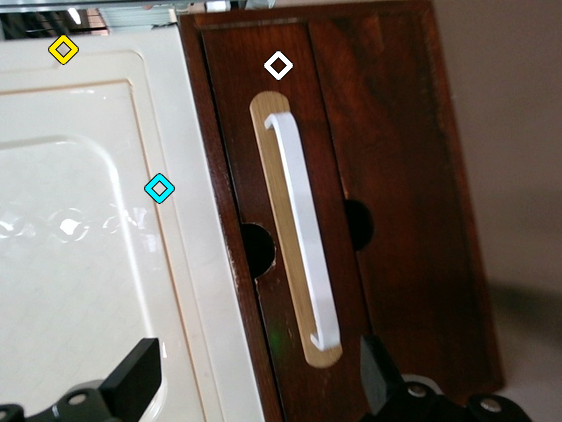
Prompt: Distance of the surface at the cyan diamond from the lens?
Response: Estimated at 232 mm.

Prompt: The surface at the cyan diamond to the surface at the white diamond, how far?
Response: approx 124 mm

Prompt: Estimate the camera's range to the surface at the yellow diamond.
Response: The camera is 219 mm from the surface at the yellow diamond.

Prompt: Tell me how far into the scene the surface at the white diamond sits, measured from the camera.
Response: Roughly 249 mm from the viewpoint.

